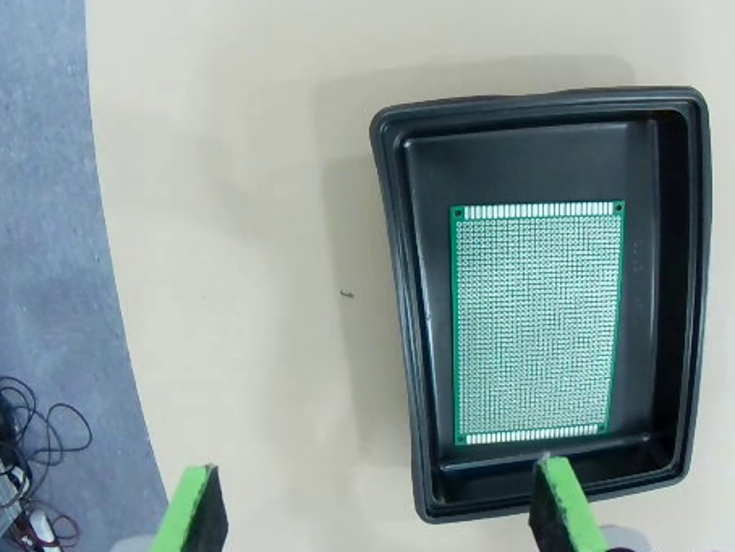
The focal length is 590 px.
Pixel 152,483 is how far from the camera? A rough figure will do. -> 133 centimetres.
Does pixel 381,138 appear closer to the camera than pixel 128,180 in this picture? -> Yep.
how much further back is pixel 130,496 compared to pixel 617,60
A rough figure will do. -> 112 centimetres.
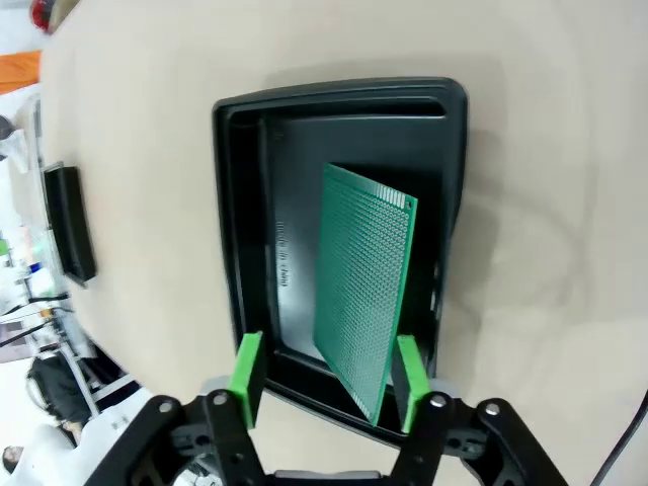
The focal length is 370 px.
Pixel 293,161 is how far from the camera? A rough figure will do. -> 20 centimetres.
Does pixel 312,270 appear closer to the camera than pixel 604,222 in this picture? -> Nope.
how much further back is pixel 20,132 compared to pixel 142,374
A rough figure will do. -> 73 centimetres.
